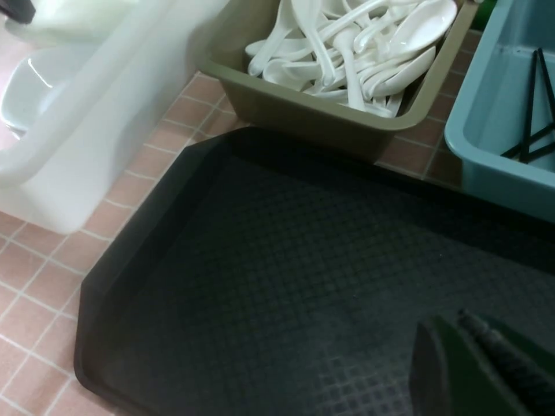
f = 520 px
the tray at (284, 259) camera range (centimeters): 47.1
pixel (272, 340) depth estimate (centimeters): 43.0
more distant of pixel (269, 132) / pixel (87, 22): pixel (87, 22)
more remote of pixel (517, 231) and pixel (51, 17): pixel (51, 17)
